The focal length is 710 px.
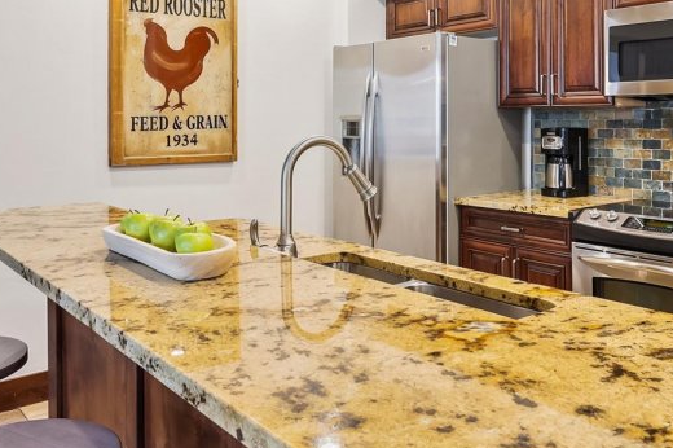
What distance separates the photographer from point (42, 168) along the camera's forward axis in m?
3.47

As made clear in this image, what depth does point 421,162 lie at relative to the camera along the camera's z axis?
3.70 metres

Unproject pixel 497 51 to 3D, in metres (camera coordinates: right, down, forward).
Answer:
(0.89, -0.96, 3.78)

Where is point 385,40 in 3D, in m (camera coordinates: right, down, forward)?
(0.30, -1.13, 4.23)

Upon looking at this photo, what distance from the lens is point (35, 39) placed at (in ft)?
11.1

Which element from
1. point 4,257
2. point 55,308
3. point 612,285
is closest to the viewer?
point 4,257

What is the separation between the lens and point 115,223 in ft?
7.79

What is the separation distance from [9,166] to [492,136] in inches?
96.2

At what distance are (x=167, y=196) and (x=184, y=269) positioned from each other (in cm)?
247

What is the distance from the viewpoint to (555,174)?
3719mm

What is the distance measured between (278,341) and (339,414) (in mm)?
310

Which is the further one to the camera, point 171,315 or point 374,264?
point 374,264

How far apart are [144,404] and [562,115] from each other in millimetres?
3017

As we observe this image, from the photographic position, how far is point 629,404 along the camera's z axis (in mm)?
852

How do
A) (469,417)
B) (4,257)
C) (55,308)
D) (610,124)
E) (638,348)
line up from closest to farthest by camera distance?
(469,417)
(638,348)
(4,257)
(55,308)
(610,124)

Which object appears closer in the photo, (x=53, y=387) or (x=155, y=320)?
(x=155, y=320)

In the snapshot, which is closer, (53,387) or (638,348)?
(638,348)

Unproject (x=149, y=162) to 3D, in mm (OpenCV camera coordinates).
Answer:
(-986, -342, 3786)

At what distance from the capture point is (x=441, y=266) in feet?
5.82

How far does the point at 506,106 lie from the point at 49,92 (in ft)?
7.75

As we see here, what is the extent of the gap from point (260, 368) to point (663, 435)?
1.64 feet

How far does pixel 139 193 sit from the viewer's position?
3.80m

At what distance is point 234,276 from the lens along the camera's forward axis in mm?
1596
